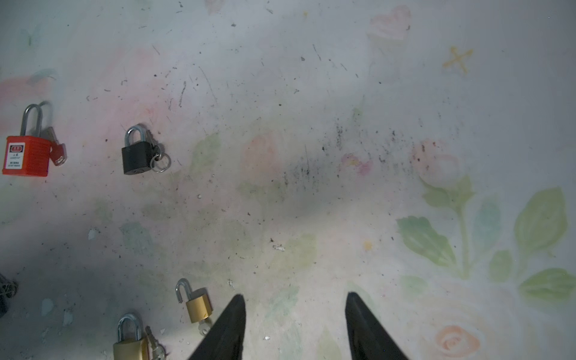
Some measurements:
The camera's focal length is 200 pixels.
What vertical correction in the tool frame aligns the tool tip with the small padlock @ (198,307)? A rough figure will do. Tell me briefly.

Just 0.10 m down.

How does the arm need to move the fingertips, in the gripper frame, to reach the black padlock @ (137,155)? A rough figure will do. Tell me briefly.

Approximately 0.17 m to the left, 0.02 m up and 0.15 m forward.

Does the small padlock @ (198,307) appear on the left or right relative to the tool tip? Tell me briefly.

Left, no doubt.

